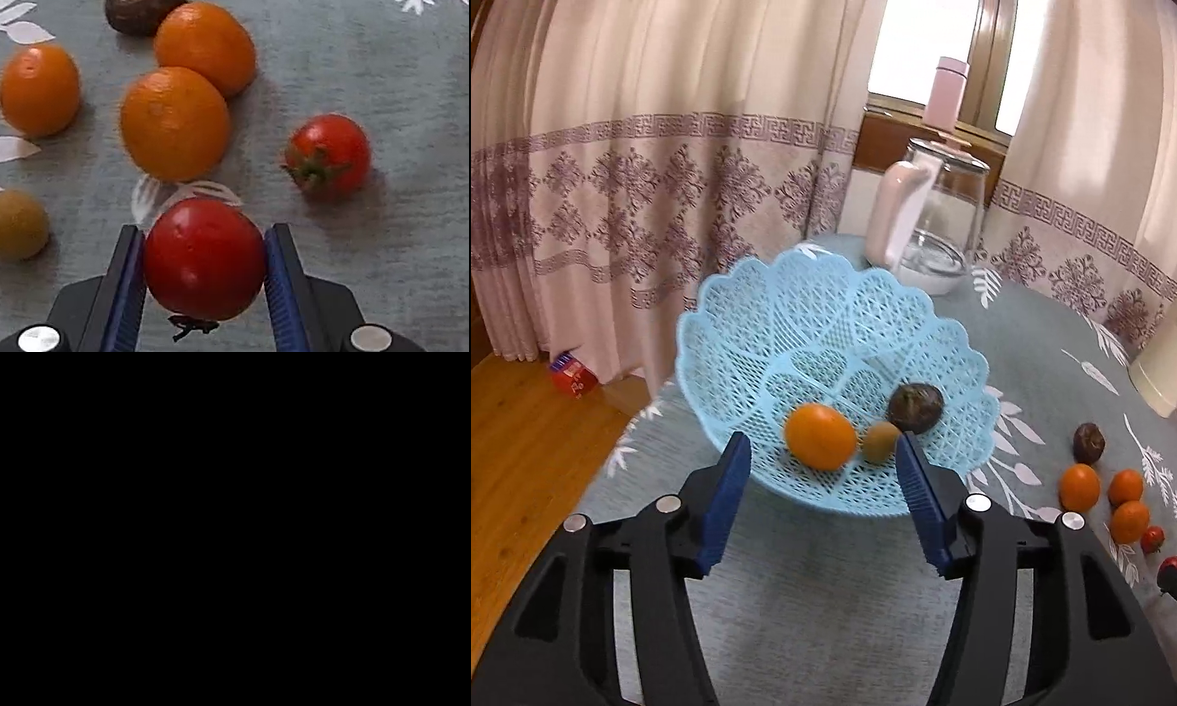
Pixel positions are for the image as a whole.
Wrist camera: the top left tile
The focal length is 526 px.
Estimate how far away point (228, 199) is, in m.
0.177
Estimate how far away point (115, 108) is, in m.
0.226
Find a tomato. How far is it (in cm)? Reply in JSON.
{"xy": [206, 257], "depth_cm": 10.6}
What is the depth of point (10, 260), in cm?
17.7
